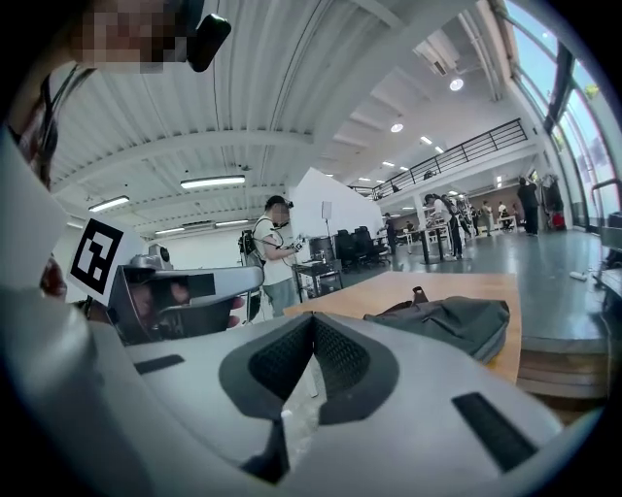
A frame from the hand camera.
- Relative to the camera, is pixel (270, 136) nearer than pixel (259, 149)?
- yes
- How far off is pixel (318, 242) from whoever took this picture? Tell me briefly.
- Pixel (318, 242) lies at roughly 379 cm from the camera.
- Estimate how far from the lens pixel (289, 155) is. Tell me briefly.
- Relative to the camera, pixel (289, 155) sits at a depth of 263 cm.
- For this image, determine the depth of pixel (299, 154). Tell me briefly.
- The distance from the camera to pixel (299, 154) is 254 cm.
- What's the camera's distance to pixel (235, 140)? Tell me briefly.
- The z-distance from the camera to pixel (235, 140) is 169 cm.
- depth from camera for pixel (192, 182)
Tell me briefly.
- The camera is separated from pixel (192, 182) by 207 cm.
